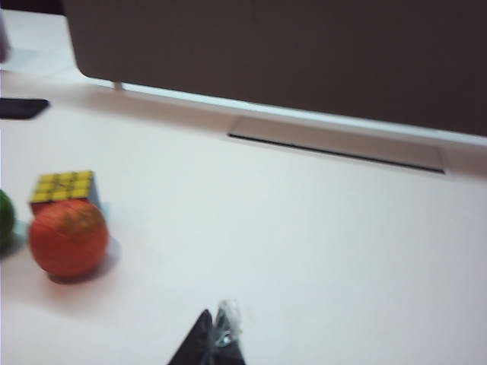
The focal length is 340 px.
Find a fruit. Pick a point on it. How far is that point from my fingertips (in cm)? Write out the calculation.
Where the fingertips would meet: pixel (215, 316), depth ≈ 9.6 cm
Fruit: pixel (68, 232), depth ≈ 32.1 cm
Ahead = object depth − fingertip depth = 32.1 − 9.6 = 22.5 cm
Right of the fingertips ≈ -15.6 cm
Down from the fingertips ≈ 1.0 cm
Straight-line distance = √(ahead² + right² + down²) = √(22.5² + (-15.6)² + 1.0²) = 27.4 cm
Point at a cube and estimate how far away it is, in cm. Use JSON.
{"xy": [53, 188], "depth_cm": 38.4}
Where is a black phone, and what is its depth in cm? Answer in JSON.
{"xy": [12, 108], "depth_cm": 67.1}
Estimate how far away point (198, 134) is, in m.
0.634
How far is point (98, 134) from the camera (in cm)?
61.8
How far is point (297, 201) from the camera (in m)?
0.478
